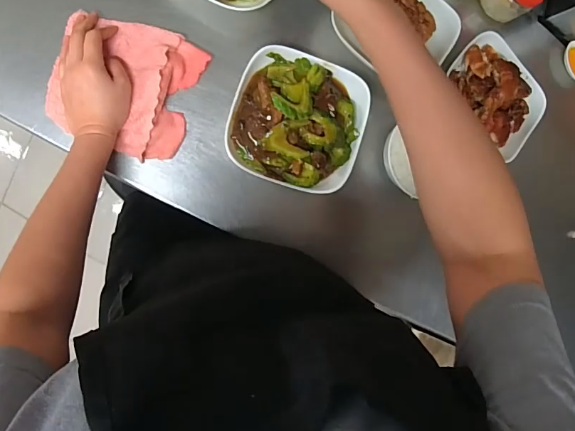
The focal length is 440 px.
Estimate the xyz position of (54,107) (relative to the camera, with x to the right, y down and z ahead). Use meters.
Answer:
(-0.269, -0.125, 0.448)

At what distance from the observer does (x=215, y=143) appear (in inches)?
19.84

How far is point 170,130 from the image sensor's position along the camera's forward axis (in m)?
0.491

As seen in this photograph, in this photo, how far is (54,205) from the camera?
360 millimetres

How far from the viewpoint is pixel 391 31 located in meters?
0.329

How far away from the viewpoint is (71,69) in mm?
418

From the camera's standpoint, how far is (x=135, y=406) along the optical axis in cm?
18.3

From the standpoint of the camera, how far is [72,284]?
356mm

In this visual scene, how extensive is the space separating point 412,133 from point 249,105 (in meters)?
0.203

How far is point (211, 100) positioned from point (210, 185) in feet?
0.333

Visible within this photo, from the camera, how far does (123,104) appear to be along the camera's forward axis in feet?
1.479

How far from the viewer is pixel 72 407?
0.187m

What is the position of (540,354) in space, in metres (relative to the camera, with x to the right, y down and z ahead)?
(0.164, 0.089, 0.237)

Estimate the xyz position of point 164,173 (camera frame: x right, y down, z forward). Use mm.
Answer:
(-143, -49, 497)
